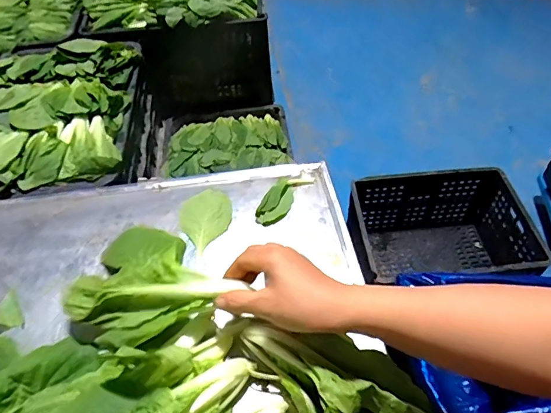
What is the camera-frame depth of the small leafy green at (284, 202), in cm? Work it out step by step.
Opposite edges: (299, 177), (260, 224)
True size parallel to the image plane ≈ 8.2 cm
Size in the image = √((299 − 260)² + (224 − 177)²) = 61 px
Focal length ≈ 430 px
Depth = focal length × true size / size in the image = 430 × 8.2 / 61 = 57.8 cm
